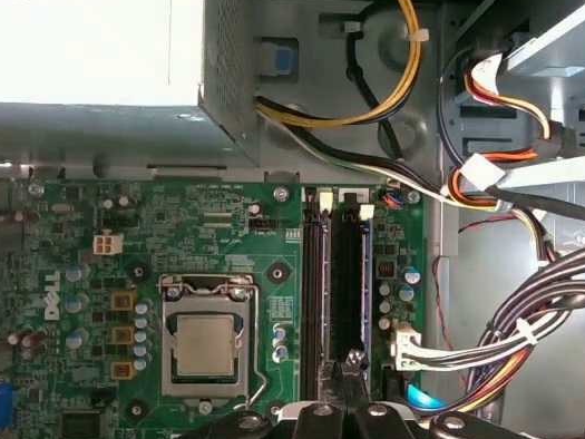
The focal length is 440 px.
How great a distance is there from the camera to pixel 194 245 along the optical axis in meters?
0.244

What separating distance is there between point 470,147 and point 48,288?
0.247m

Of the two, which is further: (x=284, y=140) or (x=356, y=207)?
(x=284, y=140)

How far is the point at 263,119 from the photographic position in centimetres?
25.1

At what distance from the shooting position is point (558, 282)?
0.184 metres

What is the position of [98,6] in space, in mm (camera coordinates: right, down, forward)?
(-44, -49, 101)

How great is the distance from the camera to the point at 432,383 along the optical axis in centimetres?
25.4

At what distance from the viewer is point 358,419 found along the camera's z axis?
11.0 cm

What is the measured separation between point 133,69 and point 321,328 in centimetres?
16.6

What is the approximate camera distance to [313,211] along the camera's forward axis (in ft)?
0.782

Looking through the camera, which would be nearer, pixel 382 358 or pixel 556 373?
pixel 382 358

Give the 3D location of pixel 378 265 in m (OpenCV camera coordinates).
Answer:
(0.046, 0.025, 0.237)

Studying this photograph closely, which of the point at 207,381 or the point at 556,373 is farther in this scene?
the point at 556,373

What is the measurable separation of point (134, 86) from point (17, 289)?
19.6 cm

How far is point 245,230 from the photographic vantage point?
0.801ft

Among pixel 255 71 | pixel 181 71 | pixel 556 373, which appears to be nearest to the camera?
pixel 181 71

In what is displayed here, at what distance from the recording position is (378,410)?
0.112 metres

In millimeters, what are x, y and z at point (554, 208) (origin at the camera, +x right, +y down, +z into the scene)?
(109, -4, 177)

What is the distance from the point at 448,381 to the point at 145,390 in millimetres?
171

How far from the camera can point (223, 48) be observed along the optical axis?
0.128 metres

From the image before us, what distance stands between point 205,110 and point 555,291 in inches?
6.47

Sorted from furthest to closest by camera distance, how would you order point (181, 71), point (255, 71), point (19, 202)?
point (19, 202)
point (255, 71)
point (181, 71)

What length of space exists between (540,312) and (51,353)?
24.8 centimetres
